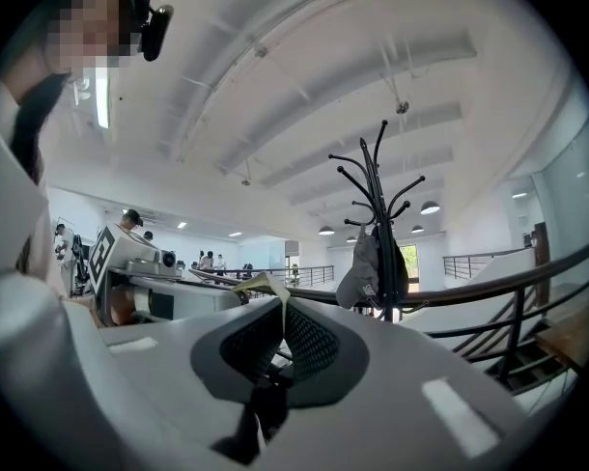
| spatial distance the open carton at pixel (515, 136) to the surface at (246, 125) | no open carton visible |
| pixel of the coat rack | (380, 211) |
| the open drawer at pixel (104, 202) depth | no open drawer in this image |
